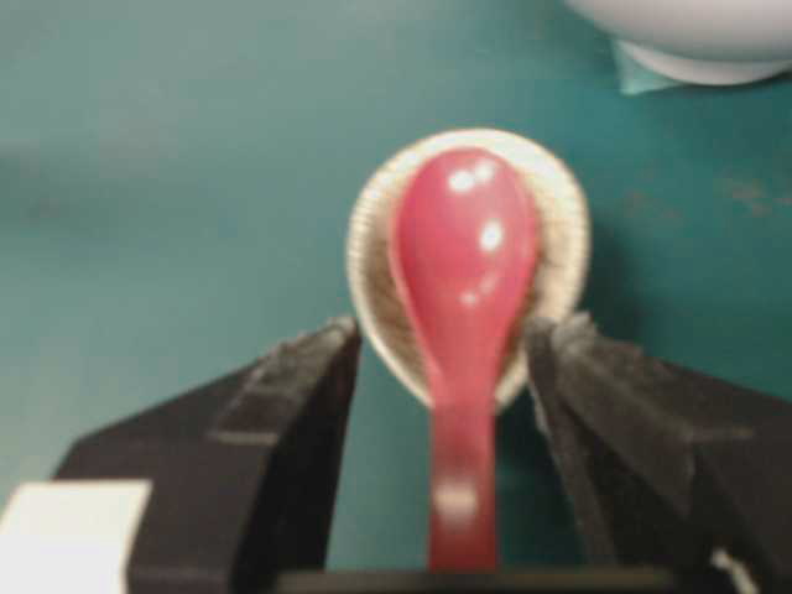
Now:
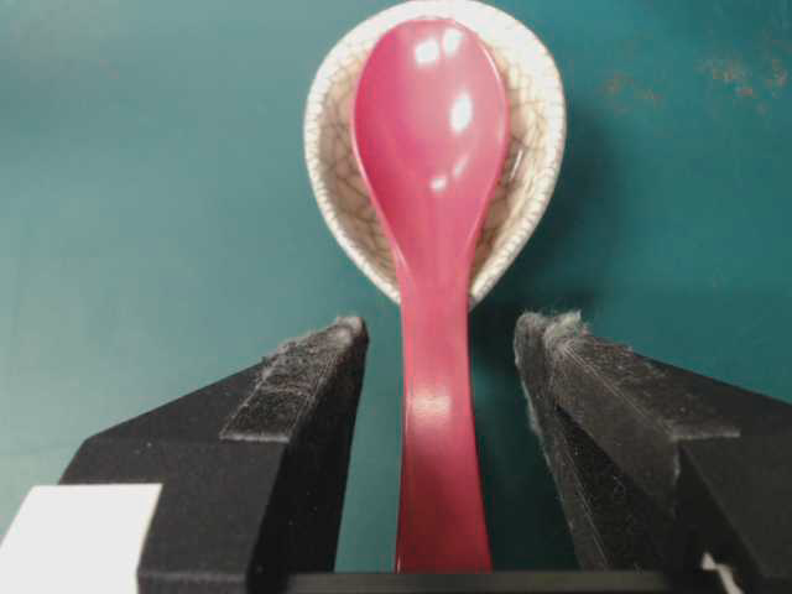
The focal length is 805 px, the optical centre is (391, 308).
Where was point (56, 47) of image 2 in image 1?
[128, 167]
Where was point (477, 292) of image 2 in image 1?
[503, 399]
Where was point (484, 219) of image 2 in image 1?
[511, 328]
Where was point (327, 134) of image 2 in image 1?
[369, 251]
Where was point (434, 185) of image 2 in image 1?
[466, 298]
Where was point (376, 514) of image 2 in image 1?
out of view
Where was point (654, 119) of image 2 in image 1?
[672, 238]
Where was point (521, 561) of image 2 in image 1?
out of view
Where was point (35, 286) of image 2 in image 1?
[98, 383]
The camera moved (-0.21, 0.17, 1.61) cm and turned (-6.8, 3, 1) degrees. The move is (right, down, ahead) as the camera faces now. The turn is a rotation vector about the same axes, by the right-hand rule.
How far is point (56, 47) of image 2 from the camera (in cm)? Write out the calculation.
Match in image 1: (128, 167)
Lens distortion: small
Corrected for the turn = (128, 167) rotated by (6.8, -3, -1) degrees = (69, 67)
Parallax in y = 67 − 47 = 20 px
Pixels from centre = 67 − 308 = -241 px
Depth = (focal length × move down − pixels from centre × move ahead) / parallax = (805 × 0.17 − (-241) × 1.61) / 20 = (136.85 − (-388.01)) / 20 = 524.86 / 20 = 26.2 cm
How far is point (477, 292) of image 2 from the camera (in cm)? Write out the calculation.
Match in image 1: (503, 399)
Lens distortion: small
Corrected for the turn = (503, 399) rotated by (6.8, -3, -1) degrees = (460, 301)
Parallax in x = 460 − 477 = -17 px
Pixels from centre = 460 − 391 = 69 px
Depth = (focal length × move right − pixels from centre × move ahead) / parallax = (805 × (-0.21) − 69 × 1.61) / (-17) = (-169.05 − 111.09) / (-17) = -280.14 / (-17) = 16.5 cm
